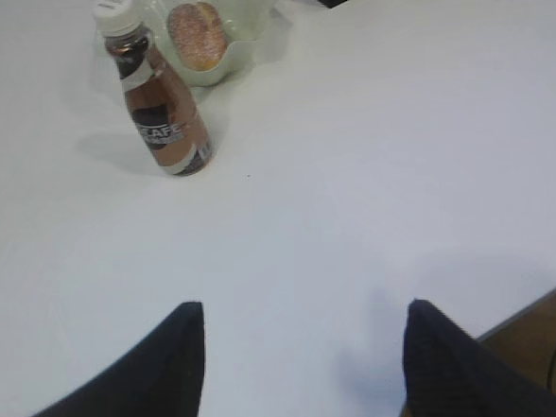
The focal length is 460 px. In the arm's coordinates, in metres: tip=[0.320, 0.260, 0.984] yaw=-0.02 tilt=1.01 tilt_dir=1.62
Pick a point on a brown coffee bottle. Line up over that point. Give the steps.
Brown coffee bottle: at (160, 104)
Where the gripper would land: below the picture
Error right in the picture: about -0.133 m
Error up in the picture: about 0.260 m
Picture right, in the arm's axes = (cos(yaw), sin(yaw)) = (cos(-0.02), sin(-0.02)) = (1.000, -0.020)
Picture up, in the arm's axes = (-sin(yaw), cos(yaw)) = (0.020, 1.000)
Move = error right * picture right + error up * picture up = -0.133 * (1.000, -0.020) + 0.260 * (0.020, 1.000) = (-0.128, 0.263) m
New position = tip + move = (0.320, 0.260) + (-0.128, 0.263) = (0.192, 0.523) m
Distance to move = sqrt((-0.128)^2 + 0.263^2) = 0.292 m
Lined up to begin with (within 0.02 m)? 0.292 >= 0.02, so no
